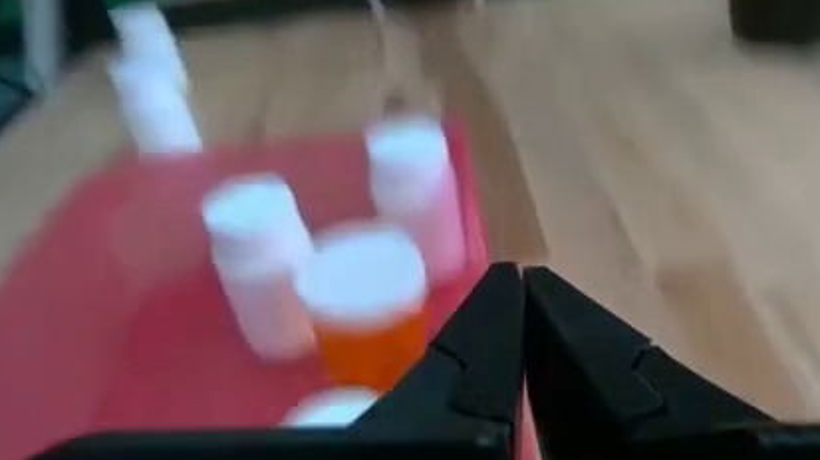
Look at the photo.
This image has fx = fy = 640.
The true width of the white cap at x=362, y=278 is 5 cm.
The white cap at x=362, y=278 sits 22 cm from the camera.
